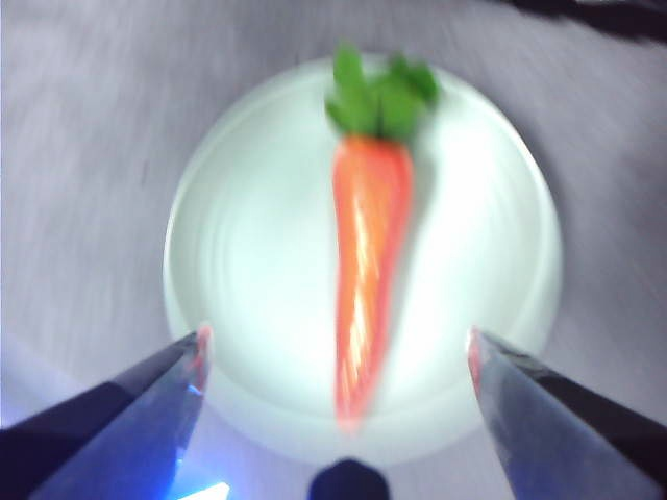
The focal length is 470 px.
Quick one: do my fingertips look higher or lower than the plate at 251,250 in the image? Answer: lower
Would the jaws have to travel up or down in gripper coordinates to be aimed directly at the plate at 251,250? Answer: down
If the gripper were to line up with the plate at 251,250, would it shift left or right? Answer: left
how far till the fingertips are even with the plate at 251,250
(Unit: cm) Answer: 14.4cm
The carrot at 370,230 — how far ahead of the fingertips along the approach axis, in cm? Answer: 9.7cm
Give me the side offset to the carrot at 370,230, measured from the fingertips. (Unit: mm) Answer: 14mm right
